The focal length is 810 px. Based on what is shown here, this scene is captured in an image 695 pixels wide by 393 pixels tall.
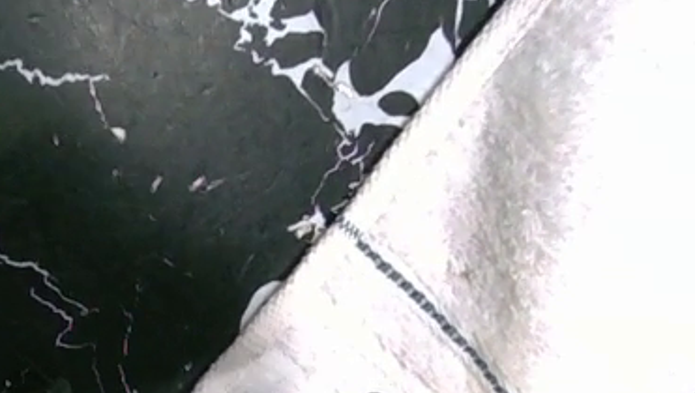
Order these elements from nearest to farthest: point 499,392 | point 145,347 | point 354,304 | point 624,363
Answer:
point 145,347 → point 354,304 → point 499,392 → point 624,363

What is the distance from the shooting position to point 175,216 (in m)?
0.139

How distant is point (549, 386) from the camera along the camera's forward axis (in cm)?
20.1

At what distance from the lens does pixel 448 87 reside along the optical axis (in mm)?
163

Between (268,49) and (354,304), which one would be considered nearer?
(268,49)

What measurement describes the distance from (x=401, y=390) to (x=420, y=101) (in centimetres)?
6.3

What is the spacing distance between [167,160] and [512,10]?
0.237ft

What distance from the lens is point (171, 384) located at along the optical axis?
0.154m

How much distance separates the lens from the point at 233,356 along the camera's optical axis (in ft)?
0.521

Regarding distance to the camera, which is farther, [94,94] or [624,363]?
[624,363]

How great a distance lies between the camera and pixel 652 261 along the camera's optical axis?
215 millimetres

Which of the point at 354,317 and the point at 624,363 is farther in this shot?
the point at 624,363

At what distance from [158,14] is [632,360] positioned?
0.164m

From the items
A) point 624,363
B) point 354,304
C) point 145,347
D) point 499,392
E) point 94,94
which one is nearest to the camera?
point 94,94

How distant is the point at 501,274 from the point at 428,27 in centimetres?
5.5

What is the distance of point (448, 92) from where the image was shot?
0.535 feet

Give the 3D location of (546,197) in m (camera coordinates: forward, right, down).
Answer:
(0.177, 0.040, 0.001)

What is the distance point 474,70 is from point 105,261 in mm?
78

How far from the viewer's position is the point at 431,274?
0.174 meters

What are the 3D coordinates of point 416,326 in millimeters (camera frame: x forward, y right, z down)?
(176, 15, 28)

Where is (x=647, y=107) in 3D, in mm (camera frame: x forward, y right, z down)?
(187, 63, -18)

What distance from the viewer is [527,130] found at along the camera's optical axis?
0.170 metres

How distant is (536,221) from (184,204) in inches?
3.03
